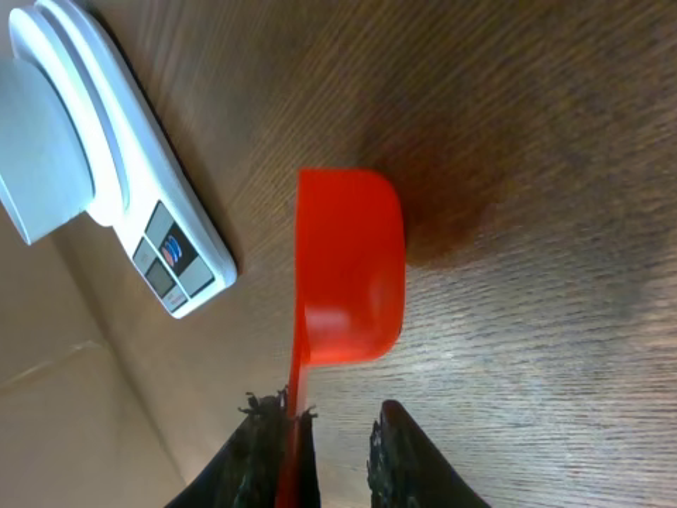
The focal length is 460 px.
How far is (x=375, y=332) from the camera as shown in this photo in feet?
0.399

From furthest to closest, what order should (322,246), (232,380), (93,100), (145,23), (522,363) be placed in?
(232,380) > (93,100) > (145,23) > (522,363) > (322,246)

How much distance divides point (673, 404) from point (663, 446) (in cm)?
1.4

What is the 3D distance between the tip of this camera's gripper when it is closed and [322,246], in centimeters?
4.3

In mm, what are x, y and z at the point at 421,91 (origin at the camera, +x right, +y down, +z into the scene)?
(23, -45, 126)

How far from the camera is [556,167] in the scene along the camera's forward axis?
107 mm

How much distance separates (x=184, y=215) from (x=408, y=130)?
165 mm

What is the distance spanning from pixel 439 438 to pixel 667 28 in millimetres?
157

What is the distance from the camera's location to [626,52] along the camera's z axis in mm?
87

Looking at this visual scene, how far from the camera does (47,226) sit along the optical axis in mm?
284

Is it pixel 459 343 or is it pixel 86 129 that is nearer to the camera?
pixel 459 343

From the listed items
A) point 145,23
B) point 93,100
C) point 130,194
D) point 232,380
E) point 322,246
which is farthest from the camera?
point 232,380

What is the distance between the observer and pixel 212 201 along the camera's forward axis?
0.262 meters

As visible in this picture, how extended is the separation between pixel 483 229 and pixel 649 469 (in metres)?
0.076

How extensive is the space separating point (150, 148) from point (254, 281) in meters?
0.096

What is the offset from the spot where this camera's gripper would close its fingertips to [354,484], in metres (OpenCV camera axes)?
(0.011, 0.103, 0.178)

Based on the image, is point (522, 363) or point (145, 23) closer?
point (522, 363)

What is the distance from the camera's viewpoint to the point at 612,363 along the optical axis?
116 mm

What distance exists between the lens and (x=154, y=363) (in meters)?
0.639

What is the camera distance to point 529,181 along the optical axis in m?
0.113

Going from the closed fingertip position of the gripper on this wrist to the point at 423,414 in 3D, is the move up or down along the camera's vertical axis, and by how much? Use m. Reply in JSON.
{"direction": "down", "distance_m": 0.031}

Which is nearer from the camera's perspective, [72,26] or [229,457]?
[229,457]

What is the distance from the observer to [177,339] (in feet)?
1.547

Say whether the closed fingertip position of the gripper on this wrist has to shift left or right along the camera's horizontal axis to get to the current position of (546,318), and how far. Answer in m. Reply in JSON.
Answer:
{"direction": "right", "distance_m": 0.058}

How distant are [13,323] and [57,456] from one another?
0.942 feet

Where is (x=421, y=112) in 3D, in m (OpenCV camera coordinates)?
(0.023, -0.040, 0.129)

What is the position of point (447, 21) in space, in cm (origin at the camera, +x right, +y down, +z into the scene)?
(2.7, -5.7, 11.2)
